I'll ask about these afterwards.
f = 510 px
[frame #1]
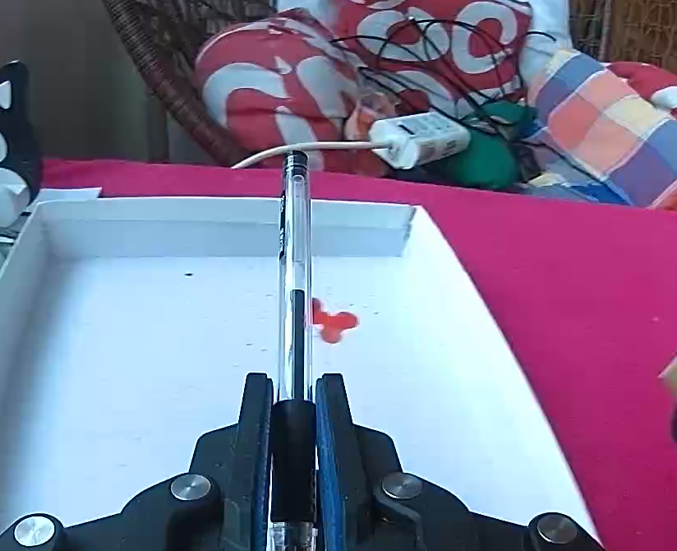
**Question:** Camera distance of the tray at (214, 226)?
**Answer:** 31.5 centimetres

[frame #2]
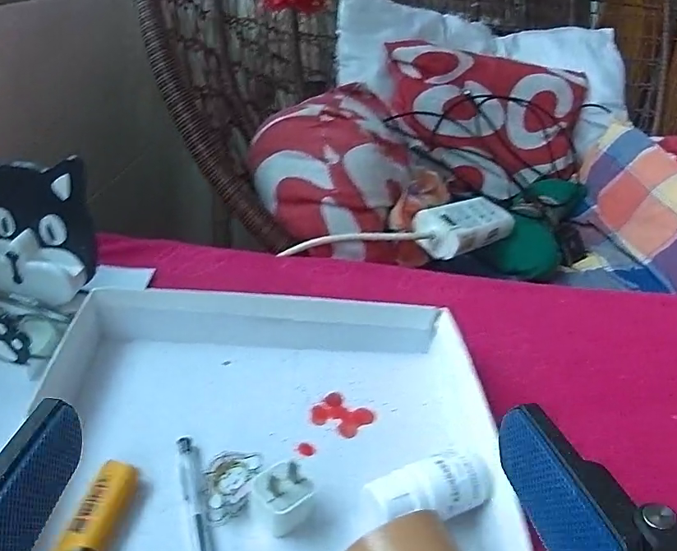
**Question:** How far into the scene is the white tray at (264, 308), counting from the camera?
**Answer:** 34.7 centimetres

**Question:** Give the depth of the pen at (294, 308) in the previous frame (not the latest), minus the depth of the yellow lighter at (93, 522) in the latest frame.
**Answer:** -8.0 centimetres

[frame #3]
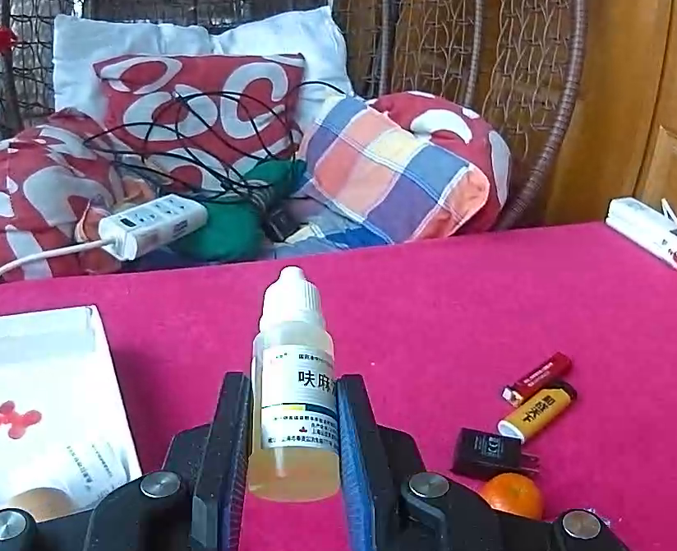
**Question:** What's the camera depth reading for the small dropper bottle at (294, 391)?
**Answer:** 10.6 centimetres

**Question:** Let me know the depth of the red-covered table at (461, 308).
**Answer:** 47.6 centimetres

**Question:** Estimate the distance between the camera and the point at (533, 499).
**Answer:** 25.9 centimetres

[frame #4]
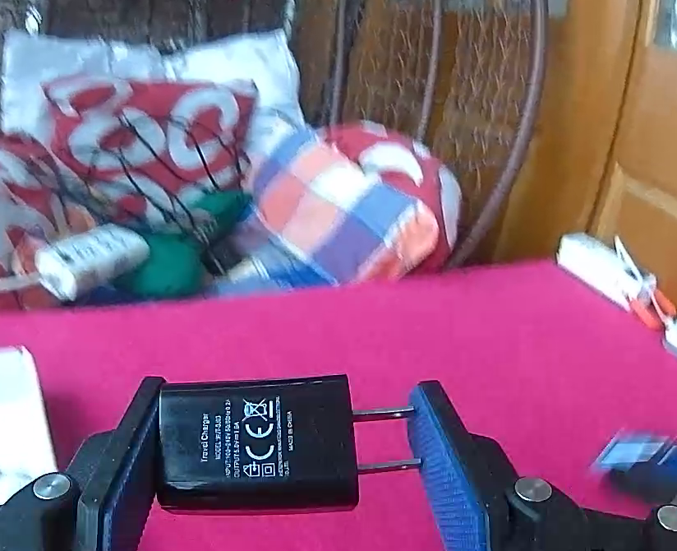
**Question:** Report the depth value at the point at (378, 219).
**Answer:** 60.4 centimetres

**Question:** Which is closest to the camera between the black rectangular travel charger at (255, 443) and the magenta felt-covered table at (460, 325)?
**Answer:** the black rectangular travel charger

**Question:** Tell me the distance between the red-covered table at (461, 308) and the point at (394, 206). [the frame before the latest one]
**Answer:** 20.0 centimetres

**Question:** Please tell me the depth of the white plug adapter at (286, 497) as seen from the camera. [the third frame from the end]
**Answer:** 23.0 centimetres

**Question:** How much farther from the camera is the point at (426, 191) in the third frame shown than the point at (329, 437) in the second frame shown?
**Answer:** 30.8 centimetres

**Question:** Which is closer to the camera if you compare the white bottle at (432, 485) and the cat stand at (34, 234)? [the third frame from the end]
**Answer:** the white bottle

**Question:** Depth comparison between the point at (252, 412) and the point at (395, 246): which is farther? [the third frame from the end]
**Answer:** the point at (395, 246)

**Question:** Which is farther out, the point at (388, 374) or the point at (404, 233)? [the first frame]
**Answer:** the point at (404, 233)

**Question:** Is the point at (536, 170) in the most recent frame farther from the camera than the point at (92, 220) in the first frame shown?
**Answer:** yes

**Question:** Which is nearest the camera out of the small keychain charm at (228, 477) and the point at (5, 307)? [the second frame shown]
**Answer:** the small keychain charm at (228, 477)

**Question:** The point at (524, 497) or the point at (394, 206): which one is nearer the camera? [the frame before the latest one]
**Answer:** the point at (524, 497)

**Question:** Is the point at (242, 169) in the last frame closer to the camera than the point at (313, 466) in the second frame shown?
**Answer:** no

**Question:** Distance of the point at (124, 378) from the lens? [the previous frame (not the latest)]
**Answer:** 34.0 centimetres

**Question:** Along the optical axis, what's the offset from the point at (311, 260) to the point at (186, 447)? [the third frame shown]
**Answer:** -43.3 centimetres

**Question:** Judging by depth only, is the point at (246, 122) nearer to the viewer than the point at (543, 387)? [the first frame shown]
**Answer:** no

